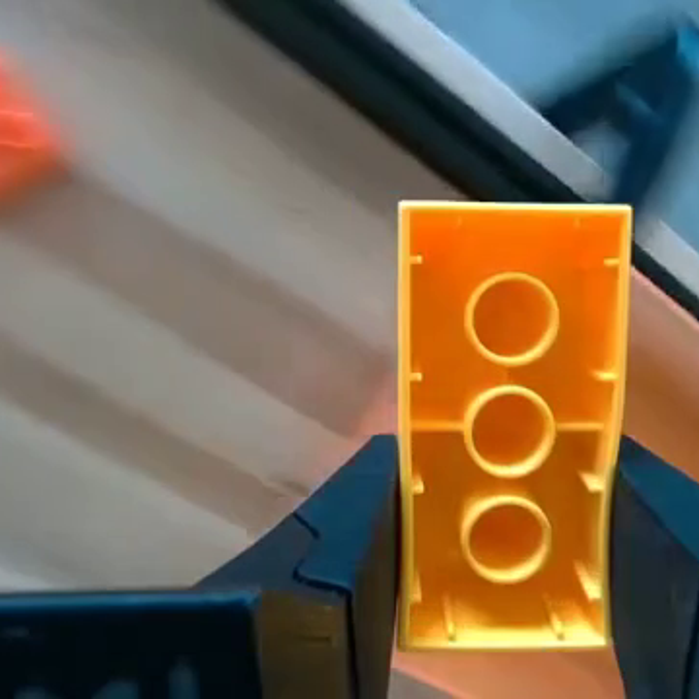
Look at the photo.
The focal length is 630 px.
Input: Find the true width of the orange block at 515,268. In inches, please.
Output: 1.2 in.
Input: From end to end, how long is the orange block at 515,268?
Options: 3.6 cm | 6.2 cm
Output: 6.2 cm
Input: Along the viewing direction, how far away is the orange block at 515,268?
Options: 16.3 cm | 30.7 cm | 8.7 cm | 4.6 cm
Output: 8.7 cm
